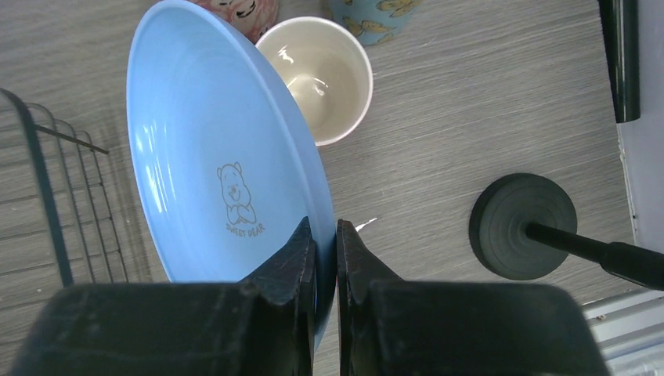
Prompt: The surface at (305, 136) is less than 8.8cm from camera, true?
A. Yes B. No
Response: B. No

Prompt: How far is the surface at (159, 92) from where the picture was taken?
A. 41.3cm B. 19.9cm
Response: B. 19.9cm

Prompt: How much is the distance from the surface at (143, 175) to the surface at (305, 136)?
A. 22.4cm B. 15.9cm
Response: B. 15.9cm

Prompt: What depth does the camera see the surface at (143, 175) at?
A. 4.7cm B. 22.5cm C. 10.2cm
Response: B. 22.5cm

